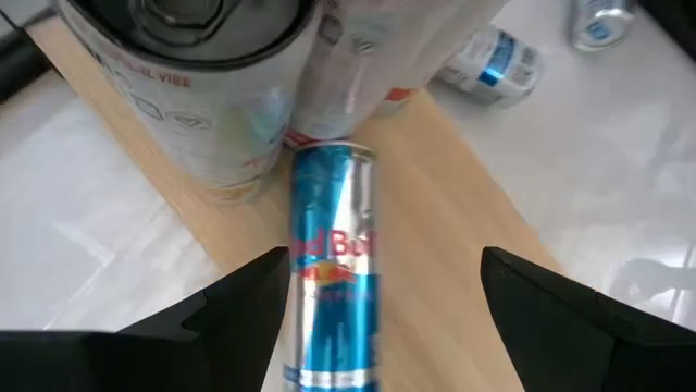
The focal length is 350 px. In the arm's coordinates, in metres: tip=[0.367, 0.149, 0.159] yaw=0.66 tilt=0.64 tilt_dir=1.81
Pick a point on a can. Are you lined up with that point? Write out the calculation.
Can: at (332, 320)
Spot straight below the gripper: (331, 268)
Gap right in the image ≈ 0.001 m
Gap up in the image ≈ -0.025 m
Image right, in the arm's axes = (cos(yaw), sin(yaw)) = (cos(0.66), sin(0.66)) = (0.790, 0.613)
Image up, in the arm's axes = (-sin(yaw), cos(yaw)) = (-0.613, 0.790)
Move = gap right × image right + gap up × image up = 0.001 × (0.790, 0.613) + (-0.025) × (-0.613, 0.790) = (0.016, -0.019) m
Goal = tip + move = (0.367, 0.149) + (0.016, -0.019) = (0.383, 0.130) m
Distance to move = √(0.016² + (-0.019)²) = 0.025 m
Lined up (within 0.02 m)? 0.025 ≥ 0.02, so no
